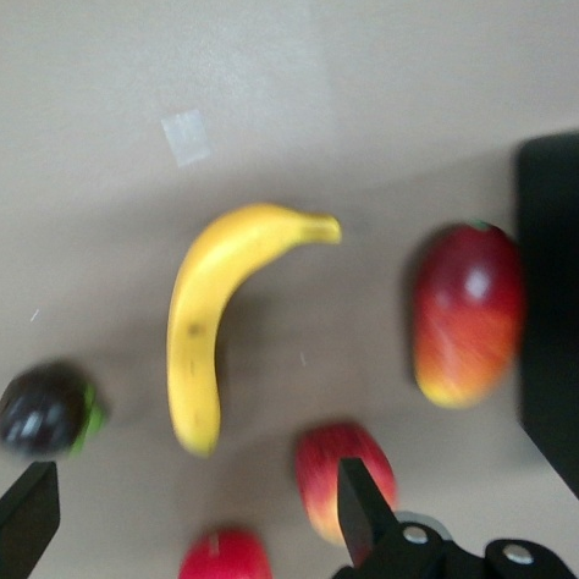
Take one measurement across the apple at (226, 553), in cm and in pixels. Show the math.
Actual size: about 6.1 cm
Opposite edges: (187, 553), (264, 553)
Apparent size = 264 - 187 = 77 px
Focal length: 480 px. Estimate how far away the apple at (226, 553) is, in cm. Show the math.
Depth = focal length * actual size / apparent size = 480 * 6.1 / 77 = 38.0 cm
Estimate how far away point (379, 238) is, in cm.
31.5
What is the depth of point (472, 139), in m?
0.296
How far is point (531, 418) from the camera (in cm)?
33.7
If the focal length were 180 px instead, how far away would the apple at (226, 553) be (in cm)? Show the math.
Depth = focal length * actual size / apparent size = 180 * 6.1 / 77 = 14.3 cm
